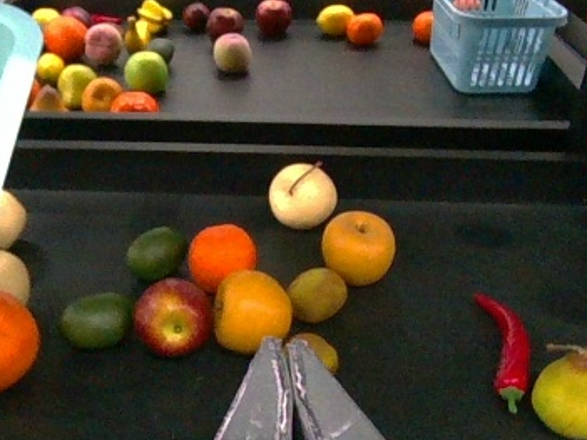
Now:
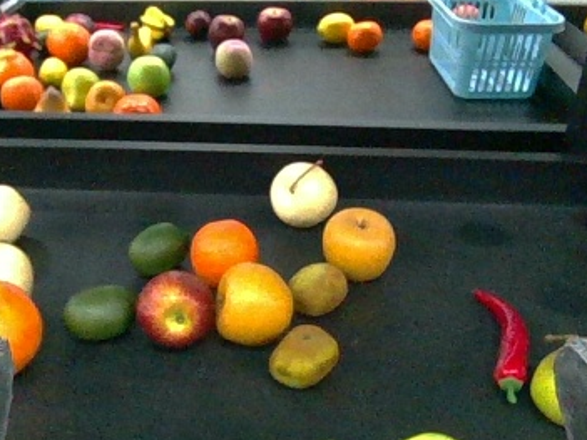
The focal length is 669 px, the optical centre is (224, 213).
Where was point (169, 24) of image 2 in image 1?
[167, 17]
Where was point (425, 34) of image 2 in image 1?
[426, 26]
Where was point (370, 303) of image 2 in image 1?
[369, 309]
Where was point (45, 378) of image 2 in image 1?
[43, 389]
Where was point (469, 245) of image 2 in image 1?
[469, 247]
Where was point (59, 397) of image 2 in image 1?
[56, 408]
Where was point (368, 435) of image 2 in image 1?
out of view
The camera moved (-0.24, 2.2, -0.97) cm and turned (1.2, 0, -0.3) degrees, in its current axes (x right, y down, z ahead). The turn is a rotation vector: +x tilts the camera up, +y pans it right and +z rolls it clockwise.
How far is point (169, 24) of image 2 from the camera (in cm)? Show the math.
In image 1: (167, 17)
Lens distortion: small
Corrected for the turn = (167, 17) rotated by (-1.2, 0, 0.3) degrees = (168, 32)
Disparity in y = 32 − 24 = 8 px, too small to triangulate
Depth ≈ 186.8 cm
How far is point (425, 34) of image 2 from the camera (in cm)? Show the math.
In image 1: (426, 26)
Lens distortion: small
Corrected for the turn = (426, 26) rotated by (-1.2, 0, 0.3) degrees = (426, 42)
Disparity in y = 42 − 34 = 8 px, too small to triangulate
Depth ≈ 180.4 cm
